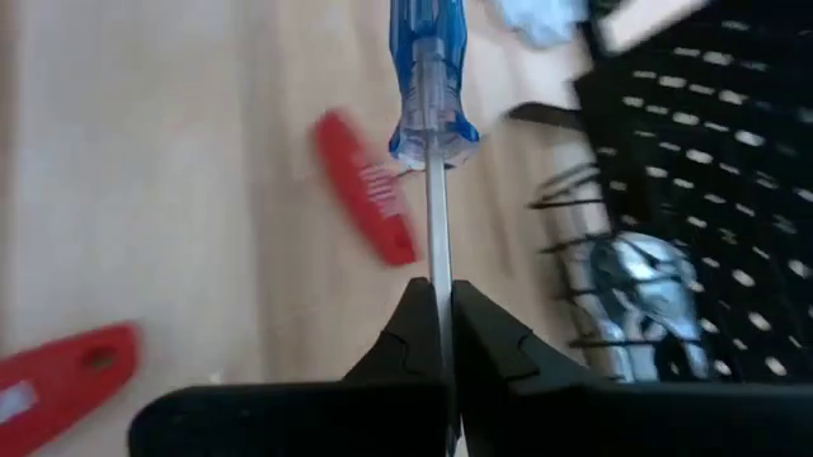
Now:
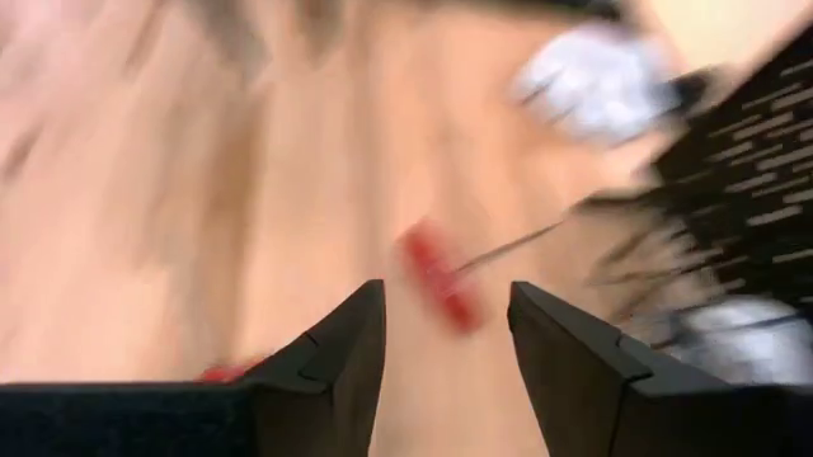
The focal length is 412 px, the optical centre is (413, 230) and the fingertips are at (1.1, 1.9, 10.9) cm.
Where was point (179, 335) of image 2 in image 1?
out of view
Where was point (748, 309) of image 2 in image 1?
[638, 244]
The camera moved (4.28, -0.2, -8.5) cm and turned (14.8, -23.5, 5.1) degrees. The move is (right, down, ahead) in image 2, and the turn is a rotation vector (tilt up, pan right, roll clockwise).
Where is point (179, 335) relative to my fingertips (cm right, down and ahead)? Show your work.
In image 1: out of view, so can't triangulate
Depth ~ 22.0 cm
Right of the camera = (x - centre x) * depth / focal length = (179 - 413) * 22.0 / 412 = -12.5 cm
Down from the camera = (y - centre y) * depth / focal length = (335 - 230) * 22.0 / 412 = 5.6 cm
Offset = (right, down, depth) - fingertips = (-12.5, 5.6, 22.0) - (1.1, 1.9, 10.9) = (-13.6, 3.7, 11.1) cm
Would the fingertips close on that exact spot? no
